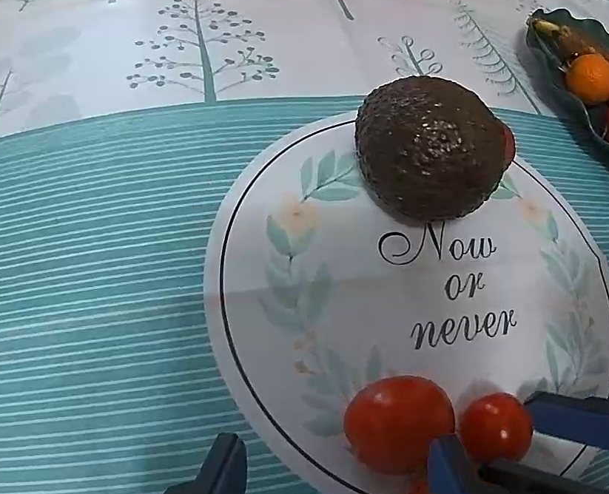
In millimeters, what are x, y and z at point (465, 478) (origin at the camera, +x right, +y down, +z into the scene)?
(36, 50, 86)

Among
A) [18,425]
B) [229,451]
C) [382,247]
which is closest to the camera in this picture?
[229,451]

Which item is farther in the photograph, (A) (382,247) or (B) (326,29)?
(B) (326,29)

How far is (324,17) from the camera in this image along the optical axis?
11.18 inches

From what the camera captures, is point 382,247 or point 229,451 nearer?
point 229,451

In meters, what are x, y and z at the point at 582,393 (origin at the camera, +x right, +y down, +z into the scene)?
(0.125, 0.061, 0.169)

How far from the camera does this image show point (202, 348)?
6.23 inches

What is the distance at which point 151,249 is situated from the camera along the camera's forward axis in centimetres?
17.6

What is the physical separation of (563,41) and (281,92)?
231 millimetres

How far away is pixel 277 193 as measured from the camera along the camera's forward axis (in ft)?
0.650

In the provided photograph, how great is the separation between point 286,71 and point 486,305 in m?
0.164

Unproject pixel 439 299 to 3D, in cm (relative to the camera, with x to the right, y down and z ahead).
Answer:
(5.6, 2.1, 18.2)

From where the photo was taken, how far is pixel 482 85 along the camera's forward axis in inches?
10.67

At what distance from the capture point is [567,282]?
0.198m

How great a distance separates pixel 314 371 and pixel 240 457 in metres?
0.058

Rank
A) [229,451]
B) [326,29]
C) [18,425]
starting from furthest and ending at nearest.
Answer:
[326,29] → [18,425] → [229,451]

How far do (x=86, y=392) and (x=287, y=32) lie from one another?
234 millimetres

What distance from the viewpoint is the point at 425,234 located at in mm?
198

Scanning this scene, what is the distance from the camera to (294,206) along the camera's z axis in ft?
0.642

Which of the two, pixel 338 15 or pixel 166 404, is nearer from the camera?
pixel 166 404

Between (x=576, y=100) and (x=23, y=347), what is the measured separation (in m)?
0.318

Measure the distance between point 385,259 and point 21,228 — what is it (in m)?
0.160

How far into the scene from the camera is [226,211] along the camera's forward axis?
7.48 inches
